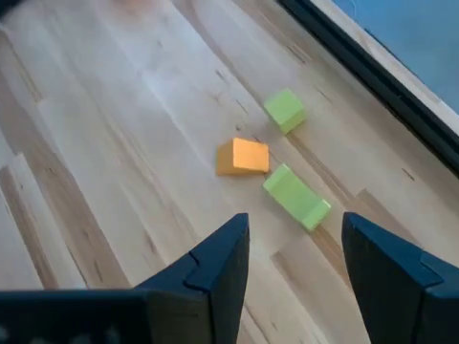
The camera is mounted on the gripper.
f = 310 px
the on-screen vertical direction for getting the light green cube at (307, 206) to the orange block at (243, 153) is up
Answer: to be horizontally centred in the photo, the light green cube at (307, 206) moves left.
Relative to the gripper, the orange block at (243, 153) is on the left.
